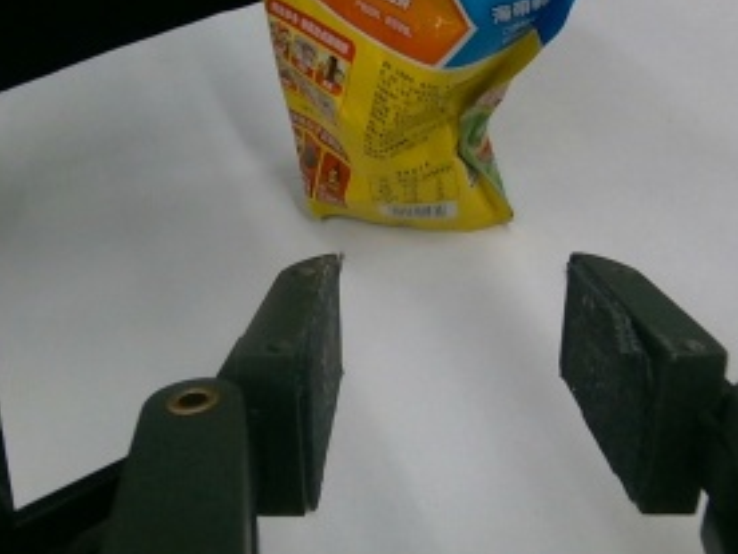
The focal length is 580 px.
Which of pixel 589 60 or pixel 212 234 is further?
pixel 589 60

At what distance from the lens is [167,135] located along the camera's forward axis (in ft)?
1.12

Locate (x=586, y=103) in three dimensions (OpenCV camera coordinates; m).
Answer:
(0.121, -0.096, 0.312)

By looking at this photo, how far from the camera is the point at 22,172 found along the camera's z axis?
34.1 cm

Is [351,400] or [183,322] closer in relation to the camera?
[351,400]

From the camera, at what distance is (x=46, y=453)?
0.24m

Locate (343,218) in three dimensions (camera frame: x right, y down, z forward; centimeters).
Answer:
(-1.2, -2.9, 28.7)

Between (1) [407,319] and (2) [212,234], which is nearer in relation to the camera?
(1) [407,319]

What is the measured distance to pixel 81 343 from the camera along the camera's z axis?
0.27 metres

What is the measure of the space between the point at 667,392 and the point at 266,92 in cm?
32.7

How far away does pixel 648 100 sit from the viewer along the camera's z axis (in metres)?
0.31

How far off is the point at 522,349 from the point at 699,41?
239 mm

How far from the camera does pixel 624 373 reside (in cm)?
7.8

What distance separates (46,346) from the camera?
0.27m

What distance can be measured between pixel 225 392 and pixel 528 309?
0.624ft

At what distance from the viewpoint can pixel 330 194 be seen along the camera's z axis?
0.27m

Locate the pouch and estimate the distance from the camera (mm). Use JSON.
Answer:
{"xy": [410, 84], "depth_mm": 198}

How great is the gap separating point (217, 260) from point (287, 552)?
13.8cm
